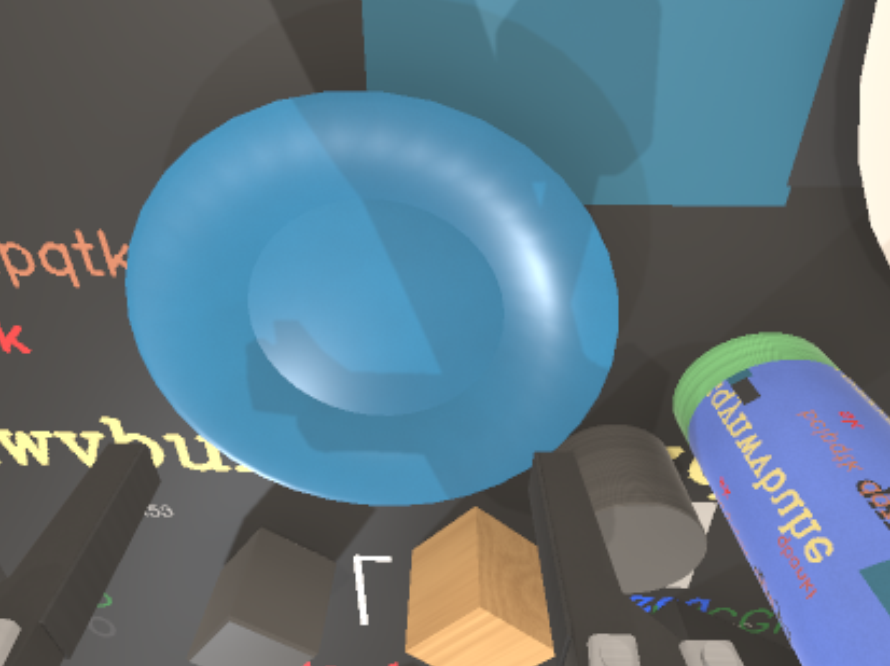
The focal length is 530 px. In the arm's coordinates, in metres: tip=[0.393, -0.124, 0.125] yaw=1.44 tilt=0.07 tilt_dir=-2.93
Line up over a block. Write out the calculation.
Block: pixel (477, 600)
Where the gripper would land: (381, 295)
Error right in the image ~ 0.037 m
Error up in the image ~ -0.110 m
Image right, in the arm's axes = (cos(yaw), sin(yaw)) = (cos(1.44), sin(1.44)) = (0.130, 0.991)
Image up, in the arm's axes = (-sin(yaw), cos(yaw)) = (-0.991, 0.130)
Move = error right * image right + error up * image up = 0.037 * (0.130, 0.991) + (-0.110) * (-0.991, 0.130) = (0.114, 0.022) m
New position = tip + move = (0.393, -0.124) + (0.114, 0.022) = (0.507, -0.102) m
Distance to move = sqrt(0.114**2 + 0.022**2) = 0.116 m
Lined up already (within 0.02 m)? 0.116 >= 0.02, so no
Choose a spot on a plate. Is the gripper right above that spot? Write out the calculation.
Plate: pixel (371, 298)
Where the gripper would land: (381, 295)
Error right in the image ~ -0.003 m
Error up in the image ~ -0.001 m
Image right, in the arm's axes = (cos(yaw), sin(yaw)) = (cos(1.44), sin(1.44)) = (0.130, 0.991)
Image up, in the arm's axes = (-sin(yaw), cos(yaw)) = (-0.991, 0.130)
Move = error right * image right + error up * image up = -0.003 * (0.130, 0.991) + (-0.001) * (-0.991, 0.130) = (0.001, -0.003) m
New position = tip + move = (0.393, -0.124) + (0.001, -0.003) = (0.394, -0.127) m
Distance to move = sqrt(0.001**2 + (-0.003)**2) = 0.003 m
Lined up (within 0.02 m)? 0.003 < 0.02, so yes
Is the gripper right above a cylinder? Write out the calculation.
Cylinder: pixel (638, 505)
Where the gripper would land: (381, 295)
Error right in the image ~ 0.088 m
Error up in the image ~ -0.059 m
Image right, in the arm's axes = (cos(yaw), sin(yaw)) = (cos(1.44), sin(1.44)) = (0.130, 0.991)
Image up, in the arm's axes = (-sin(yaw), cos(yaw)) = (-0.991, 0.130)
Move = error right * image right + error up * image up = 0.088 * (0.130, 0.991) + (-0.059) * (-0.991, 0.130) = (0.070, 0.080) m
New position = tip + move = (0.393, -0.124) + (0.070, 0.080) = (0.463, -0.044) m
Distance to move = sqrt(0.070**2 + 0.080**2) = 0.106 m
Lined up (within 0.02 m)? 0.106 >= 0.02, so no
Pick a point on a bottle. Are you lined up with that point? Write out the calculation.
Bottle: pixel (835, 509)
Where the gripper would land: (381, 295)
Error right in the image ~ 0.120 m
Error up in the image ~ -0.021 m
Image right, in the arm's axes = (cos(yaw), sin(yaw)) = (cos(1.44), sin(1.44)) = (0.130, 0.991)
Image up, in the arm's axes = (-sin(yaw), cos(yaw)) = (-0.991, 0.130)
Move = error right * image right + error up * image up = 0.120 * (0.130, 0.991) + (-0.021) * (-0.991, 0.130) = (0.036, 0.116) m
New position = tip + move = (0.393, -0.124) + (0.036, 0.116) = (0.429, -0.008) m
Distance to move = sqrt(0.036**2 + 0.116**2) = 0.121 m
Lined up (within 0.02 m)? 0.121 >= 0.02, so no
